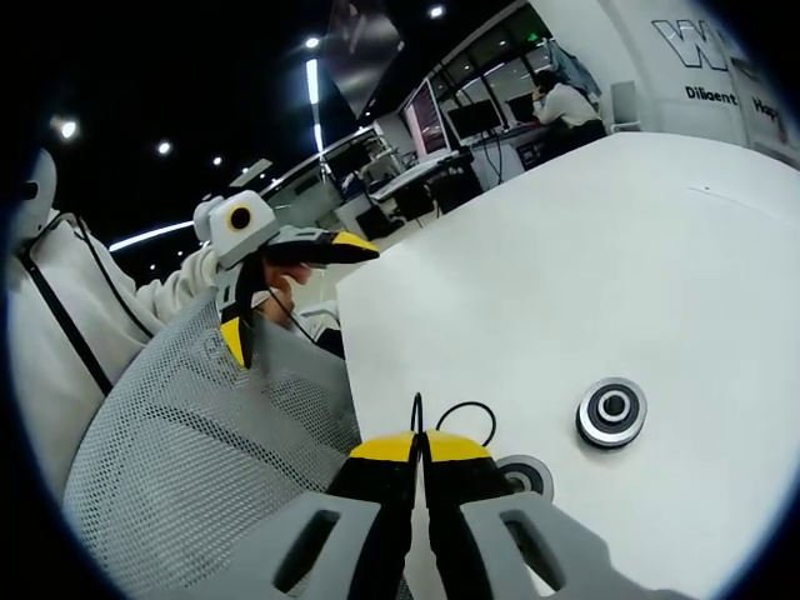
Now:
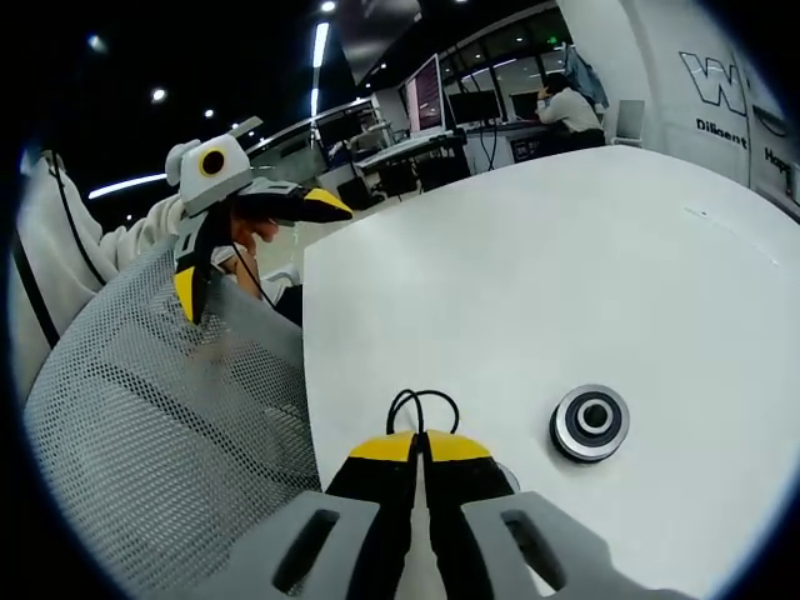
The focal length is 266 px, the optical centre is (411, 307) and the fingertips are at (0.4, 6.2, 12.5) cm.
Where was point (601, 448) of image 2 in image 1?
[621, 434]
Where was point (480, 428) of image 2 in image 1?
[512, 429]
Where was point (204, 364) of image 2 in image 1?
[259, 400]
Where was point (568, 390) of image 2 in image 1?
[589, 385]
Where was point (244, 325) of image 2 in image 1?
[290, 363]
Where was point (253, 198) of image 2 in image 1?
[283, 246]
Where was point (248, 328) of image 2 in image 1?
[294, 364]
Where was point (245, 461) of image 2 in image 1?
[305, 482]
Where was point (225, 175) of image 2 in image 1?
[253, 229]
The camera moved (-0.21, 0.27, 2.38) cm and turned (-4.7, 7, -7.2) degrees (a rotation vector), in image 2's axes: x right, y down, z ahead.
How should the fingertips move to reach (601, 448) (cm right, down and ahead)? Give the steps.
Match in image 1: (621, 434)
Lens distortion: large, but it mostly cancels out here
Without the rotation = (621, 434) rotated by (4.7, -7, 7.2) degrees = (553, 420)
Shift in x = 553 − 601 = -48 px
Pixels from centre = 553 − 411 = 142 px
Depth = (focal length × move right − pixels from centre × move ahead) ÷ shift = (266 × (-0.21) − 142 × 2.38) ÷ (-48) = (-55.86 − 337.96) ÷ (-48) = -393.82 ÷ (-48) = 8.2 cm
Right of the camera ≈ 8.4 cm
Down from the camera ≈ 6.3 cm
Offset = (right, down, depth) − fingertips = (8.4, 6.3, 8.2) − (0.4, 6.2, 12.5) = (8.0, 0.1, -4.3) cm
Between the fingers? no
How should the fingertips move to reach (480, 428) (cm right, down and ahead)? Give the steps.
Match in image 1: (512, 429)
Lens distortion: too large to triangulate
Depth ≈ 13.6 cm
Right of the camera ≈ 3.9 cm
Down from the camera ≈ 6.9 cm
Offset = (right, down, depth) − fingertips = (3.9, 6.9, 13.6) − (0.4, 6.2, 12.5) = (3.5, 0.7, 1.1) cm
Between the fingers? maybe
